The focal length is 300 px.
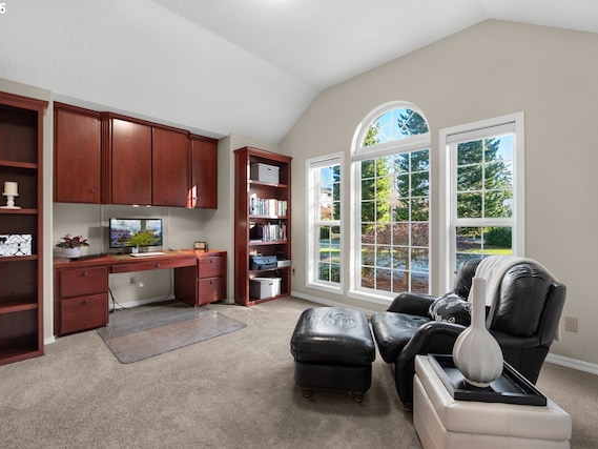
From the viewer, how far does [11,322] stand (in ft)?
8.96

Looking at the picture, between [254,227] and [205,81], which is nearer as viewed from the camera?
[205,81]

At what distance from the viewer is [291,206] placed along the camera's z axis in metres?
4.68

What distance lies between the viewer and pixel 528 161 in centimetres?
264

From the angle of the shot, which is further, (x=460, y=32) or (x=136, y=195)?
(x=136, y=195)

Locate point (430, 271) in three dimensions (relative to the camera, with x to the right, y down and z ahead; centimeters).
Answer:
(141, 51, 328)

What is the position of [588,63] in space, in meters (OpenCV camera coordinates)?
(2.21, -1.23, 2.37)

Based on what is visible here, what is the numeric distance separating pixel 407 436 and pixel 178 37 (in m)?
3.64

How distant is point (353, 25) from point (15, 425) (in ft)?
12.6

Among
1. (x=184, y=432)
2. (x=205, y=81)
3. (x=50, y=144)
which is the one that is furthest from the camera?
(x=205, y=81)

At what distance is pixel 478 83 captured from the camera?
2881 mm

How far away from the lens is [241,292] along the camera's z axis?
4.16m

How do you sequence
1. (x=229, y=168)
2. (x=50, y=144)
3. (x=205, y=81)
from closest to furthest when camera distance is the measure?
(x=50, y=144) → (x=205, y=81) → (x=229, y=168)

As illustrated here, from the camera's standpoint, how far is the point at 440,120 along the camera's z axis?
3.14 metres

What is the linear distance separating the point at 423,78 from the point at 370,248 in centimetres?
201

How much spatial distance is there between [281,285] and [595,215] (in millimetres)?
3612

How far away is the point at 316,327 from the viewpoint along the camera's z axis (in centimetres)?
209

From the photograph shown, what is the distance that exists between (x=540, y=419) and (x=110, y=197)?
12.9 ft

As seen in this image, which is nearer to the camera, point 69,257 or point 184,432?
point 184,432

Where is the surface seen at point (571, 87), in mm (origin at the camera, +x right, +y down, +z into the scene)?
(2145, -1077, 2433)

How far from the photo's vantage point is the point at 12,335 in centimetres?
274

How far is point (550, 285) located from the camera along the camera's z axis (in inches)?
68.6

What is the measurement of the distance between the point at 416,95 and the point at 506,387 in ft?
9.50
